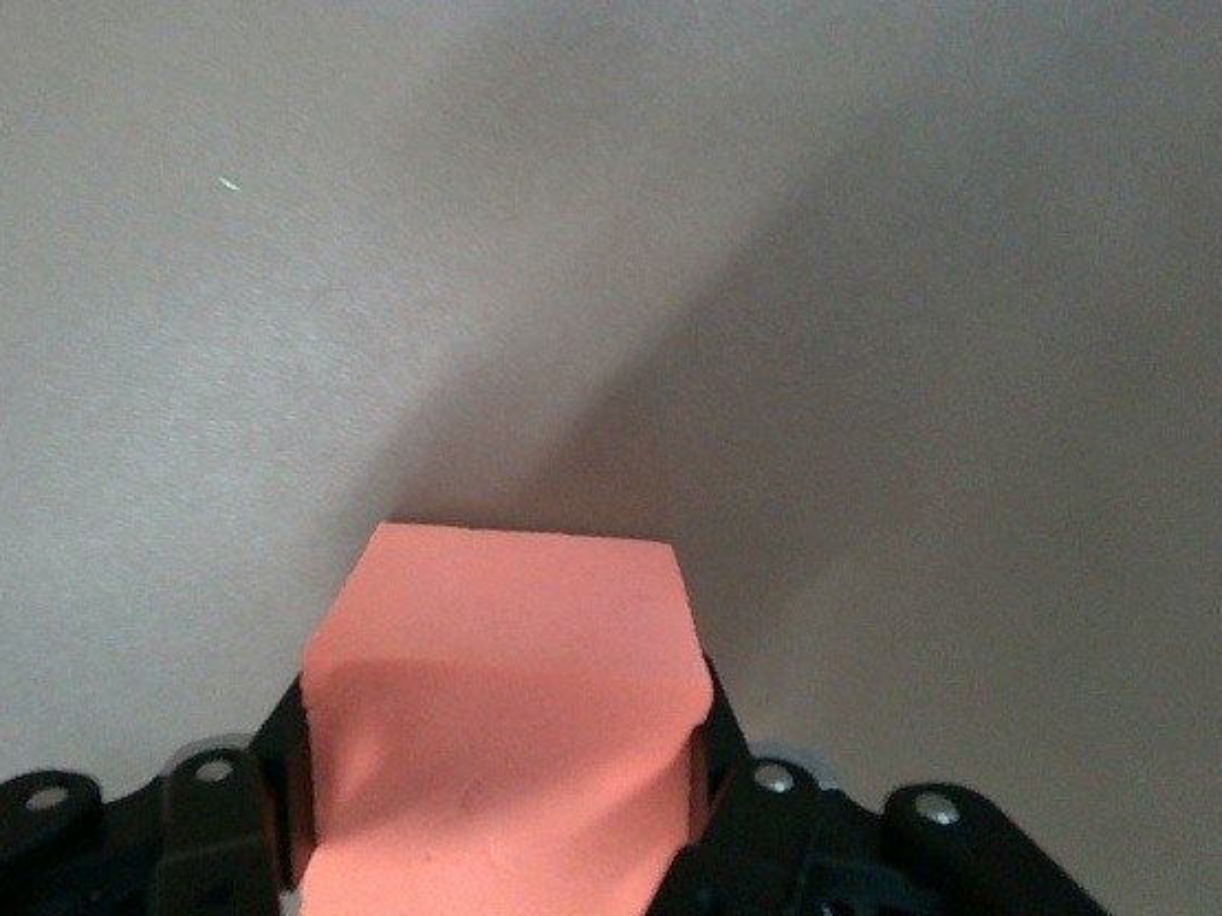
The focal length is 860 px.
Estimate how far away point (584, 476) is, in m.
0.182
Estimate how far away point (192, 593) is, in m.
0.184
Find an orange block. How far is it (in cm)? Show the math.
Pixel: (507, 685)
Endpoints: (308, 719), (698, 723)
Size in pixels = √((698 − 308)² + (723 − 719)²) = 390 px
Actual size ≈ 5.6 cm
Distance = focal length × actual size / size in pixels = 860 × 5.6 / 390 = 12.3 cm
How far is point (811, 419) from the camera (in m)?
0.182
